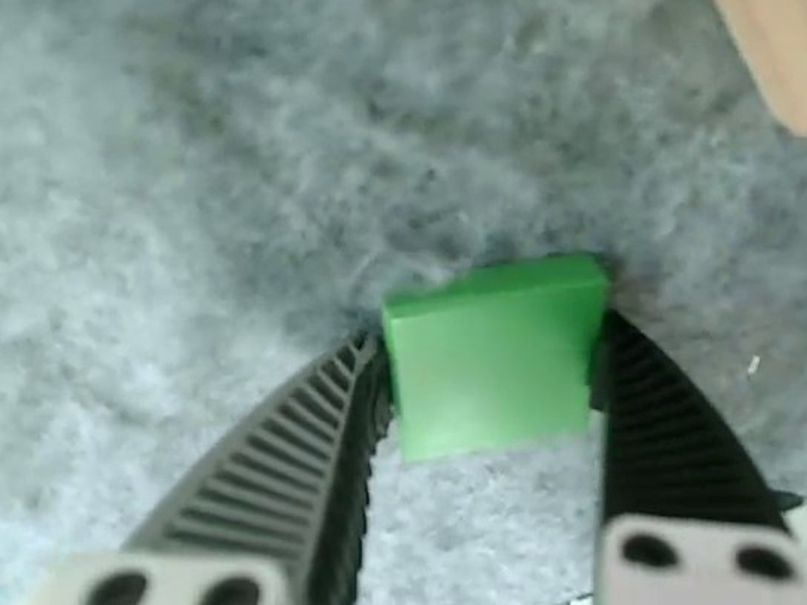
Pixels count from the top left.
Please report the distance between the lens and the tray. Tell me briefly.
I'd estimate 8.4 cm.
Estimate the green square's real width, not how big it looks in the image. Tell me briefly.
It measures about 3.6 cm.
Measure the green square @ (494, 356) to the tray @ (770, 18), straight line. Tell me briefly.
6.5 cm or so.
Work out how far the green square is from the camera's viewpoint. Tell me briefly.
Roughly 11.4 cm.
